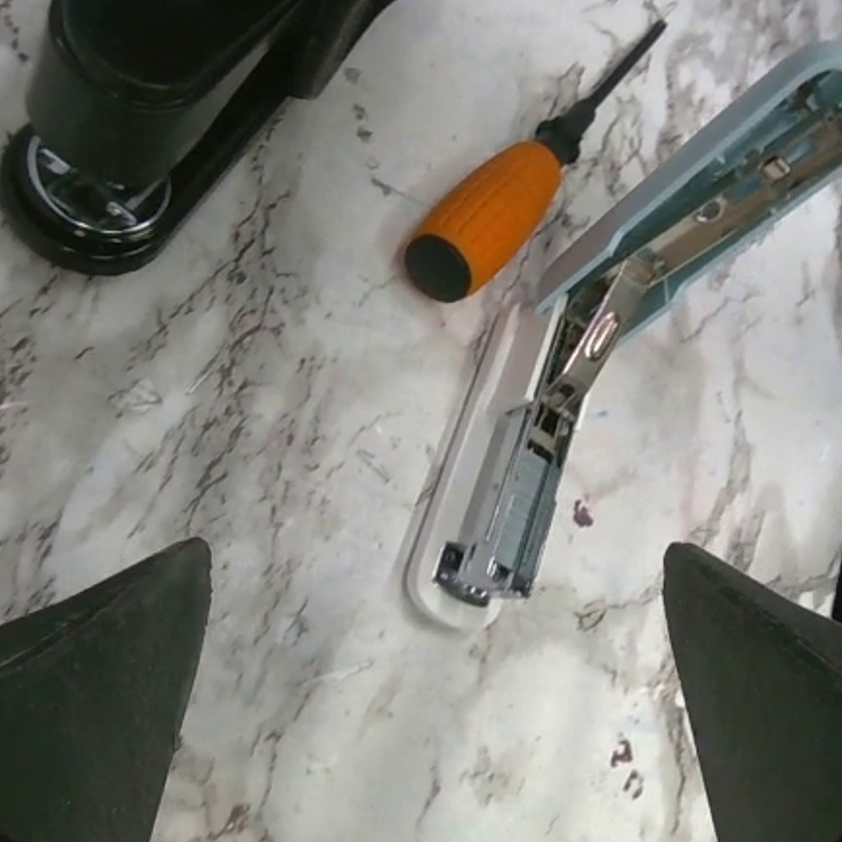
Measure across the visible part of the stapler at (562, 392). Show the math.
Real size: about 16.8 cm
Opposite edges: (408, 592), (833, 42)
Apparent size = sqrt((833 - 408)^2 + (592 - 42)^2) = 695 px
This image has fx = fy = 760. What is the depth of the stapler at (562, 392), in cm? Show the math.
Distance from the camera = focal length * real size / apparent size = 760 * 16.8 / 695 = 18.4 cm
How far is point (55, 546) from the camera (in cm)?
16.9
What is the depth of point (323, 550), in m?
0.203
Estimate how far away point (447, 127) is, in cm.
24.7
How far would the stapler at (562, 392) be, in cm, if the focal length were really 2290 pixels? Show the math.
Distance from the camera = focal length * real size / apparent size = 2290 * 16.8 / 695 = 55.4 cm
